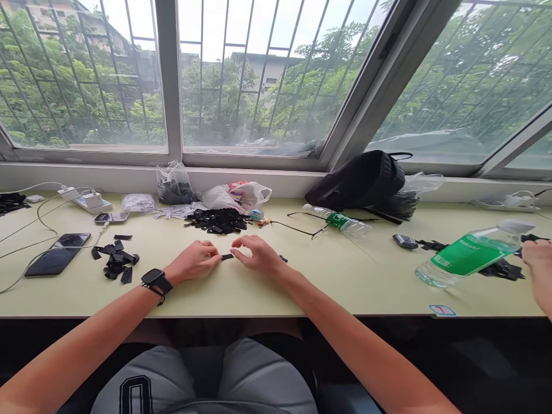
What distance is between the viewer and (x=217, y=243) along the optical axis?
0.489 metres

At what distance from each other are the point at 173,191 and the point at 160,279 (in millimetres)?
384

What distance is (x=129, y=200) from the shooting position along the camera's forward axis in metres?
0.512

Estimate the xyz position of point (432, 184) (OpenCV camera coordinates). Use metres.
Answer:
(0.503, -0.105, 0.836)

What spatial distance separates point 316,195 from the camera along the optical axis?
789 mm

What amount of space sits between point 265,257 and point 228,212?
291mm

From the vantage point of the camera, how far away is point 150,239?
0.424m

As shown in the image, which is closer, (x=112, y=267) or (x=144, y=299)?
(x=144, y=299)

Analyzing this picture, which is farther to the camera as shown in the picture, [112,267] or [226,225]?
[226,225]

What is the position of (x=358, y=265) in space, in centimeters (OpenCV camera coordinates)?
(20.2, 20.4, 58.5)

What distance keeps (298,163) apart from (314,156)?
7.6cm

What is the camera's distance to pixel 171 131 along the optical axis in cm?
57.2

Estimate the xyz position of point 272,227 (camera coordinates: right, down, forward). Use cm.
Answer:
(-1.5, 9.1, 63.6)

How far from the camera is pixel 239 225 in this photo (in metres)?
0.588

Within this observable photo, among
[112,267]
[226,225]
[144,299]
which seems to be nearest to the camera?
[144,299]

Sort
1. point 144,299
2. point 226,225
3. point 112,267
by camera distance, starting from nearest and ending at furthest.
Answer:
1. point 144,299
2. point 112,267
3. point 226,225

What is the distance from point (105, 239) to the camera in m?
0.376

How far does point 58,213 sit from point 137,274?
1.474 feet

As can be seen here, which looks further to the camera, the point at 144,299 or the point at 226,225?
the point at 226,225

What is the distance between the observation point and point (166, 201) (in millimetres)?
593

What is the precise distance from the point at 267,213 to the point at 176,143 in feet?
1.655

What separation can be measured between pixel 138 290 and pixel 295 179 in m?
0.825

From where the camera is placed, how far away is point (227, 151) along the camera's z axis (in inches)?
37.70
